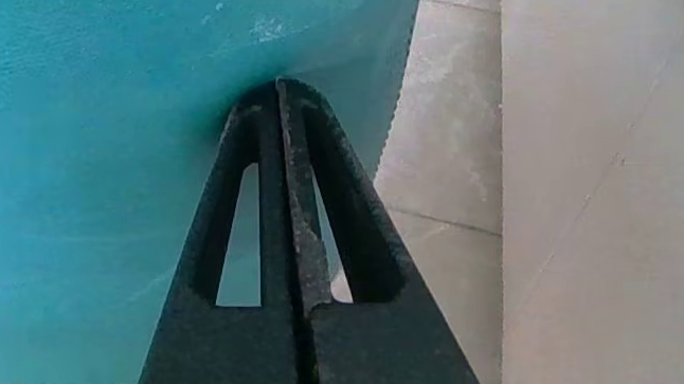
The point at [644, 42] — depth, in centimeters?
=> The point at [644, 42] sits about 60.6 cm away.
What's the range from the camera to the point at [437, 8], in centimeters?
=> Approximately 146.6 cm.
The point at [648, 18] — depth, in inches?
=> Its depth is about 23.9 in.
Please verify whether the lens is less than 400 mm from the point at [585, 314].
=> no
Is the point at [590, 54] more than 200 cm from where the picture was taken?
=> no
